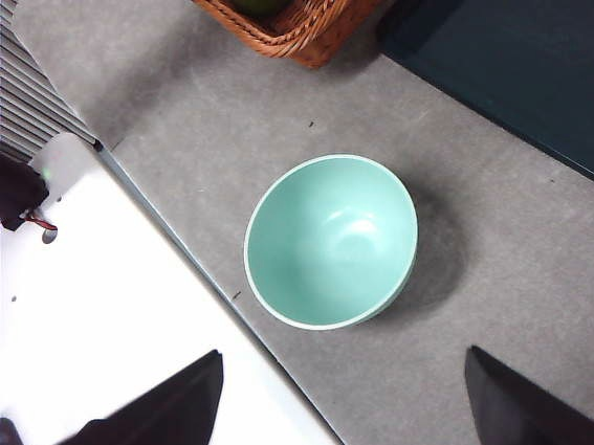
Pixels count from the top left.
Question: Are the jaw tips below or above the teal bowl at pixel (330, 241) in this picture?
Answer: The jaw tips appear below the teal bowl at pixel (330, 241) in the picture.

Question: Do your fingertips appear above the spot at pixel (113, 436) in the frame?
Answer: Yes.

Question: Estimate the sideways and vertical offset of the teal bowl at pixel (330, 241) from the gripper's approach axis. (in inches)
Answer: The sideways and vertical offset from the gripper's axis to the teal bowl at pixel (330, 241) is 0.4 in to the left and 2.0 in down.

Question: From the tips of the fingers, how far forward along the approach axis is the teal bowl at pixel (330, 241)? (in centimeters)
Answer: The teal bowl at pixel (330, 241) lies ahead of the gripper tips, along the gripper axis, by 23.3 cm.

